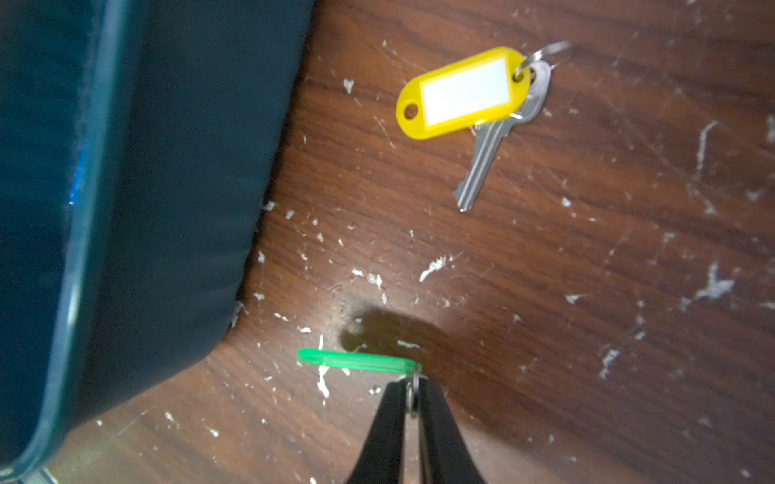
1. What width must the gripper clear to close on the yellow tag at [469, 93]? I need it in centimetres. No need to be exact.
Something like 2 centimetres.
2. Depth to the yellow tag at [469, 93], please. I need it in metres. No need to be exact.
Depth: 0.10 metres.
